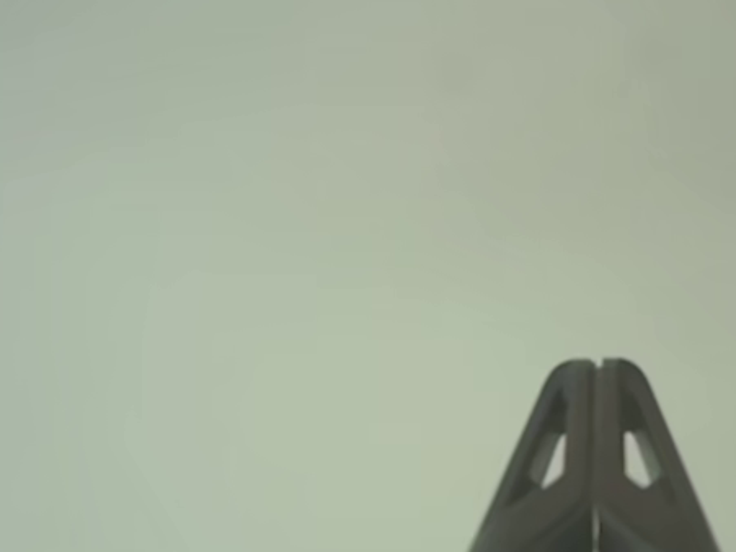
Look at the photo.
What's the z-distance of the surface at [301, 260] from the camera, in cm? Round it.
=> The surface at [301, 260] has a depth from the camera of 63 cm.
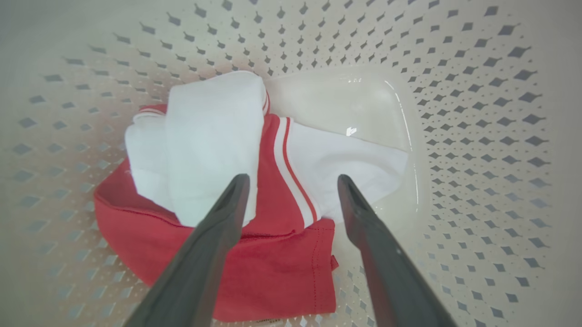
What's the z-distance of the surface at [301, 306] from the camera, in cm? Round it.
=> The surface at [301, 306] has a depth from the camera of 18 cm.
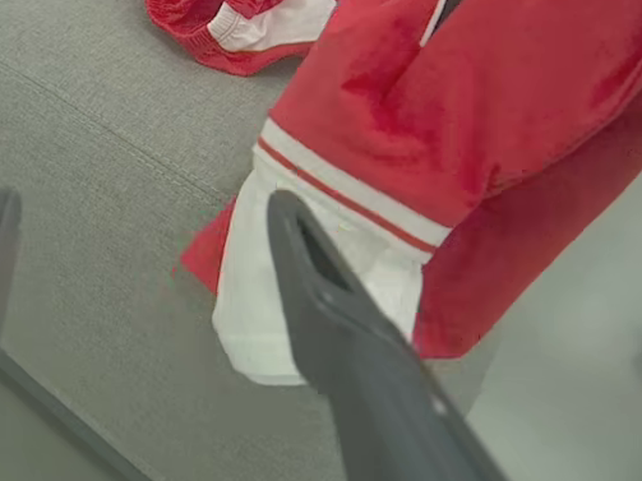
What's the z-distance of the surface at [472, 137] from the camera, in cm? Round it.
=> The surface at [472, 137] has a depth from the camera of 24 cm.
